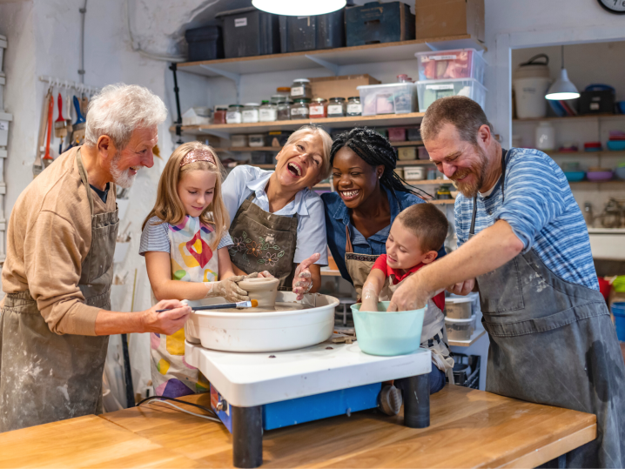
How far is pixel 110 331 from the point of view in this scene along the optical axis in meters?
1.54

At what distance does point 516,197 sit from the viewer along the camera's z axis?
140 cm

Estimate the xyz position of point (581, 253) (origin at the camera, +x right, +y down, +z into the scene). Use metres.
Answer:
(0.78, 0.06, 1.55)

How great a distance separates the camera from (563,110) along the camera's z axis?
6.02 meters

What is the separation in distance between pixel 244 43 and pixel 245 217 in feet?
7.37

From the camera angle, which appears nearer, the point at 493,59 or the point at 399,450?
the point at 399,450

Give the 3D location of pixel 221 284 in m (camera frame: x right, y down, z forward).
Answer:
(-0.29, 0.16, 1.73)

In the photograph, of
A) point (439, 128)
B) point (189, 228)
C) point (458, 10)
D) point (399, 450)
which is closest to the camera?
point (399, 450)

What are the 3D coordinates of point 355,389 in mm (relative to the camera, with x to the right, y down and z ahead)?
(111, 398, 1378)

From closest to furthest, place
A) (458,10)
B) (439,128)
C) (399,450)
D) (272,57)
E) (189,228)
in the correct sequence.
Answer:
(399,450)
(439,128)
(189,228)
(458,10)
(272,57)

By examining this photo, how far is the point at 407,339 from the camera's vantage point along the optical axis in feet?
4.34

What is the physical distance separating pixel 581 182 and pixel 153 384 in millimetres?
5277

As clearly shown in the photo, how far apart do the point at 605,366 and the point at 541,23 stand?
9.34ft

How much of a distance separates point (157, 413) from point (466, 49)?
111 inches

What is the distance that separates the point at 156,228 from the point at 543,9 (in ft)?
10.1

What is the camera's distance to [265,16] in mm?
3908

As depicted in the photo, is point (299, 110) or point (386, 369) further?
point (299, 110)

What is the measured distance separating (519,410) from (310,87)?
2.98 m

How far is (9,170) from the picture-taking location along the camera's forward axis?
3617 mm

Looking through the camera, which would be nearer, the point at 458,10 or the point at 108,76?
the point at 458,10

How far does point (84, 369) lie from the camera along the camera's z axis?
183 centimetres

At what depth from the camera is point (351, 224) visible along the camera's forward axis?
220cm

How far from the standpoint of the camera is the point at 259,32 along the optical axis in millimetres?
3943
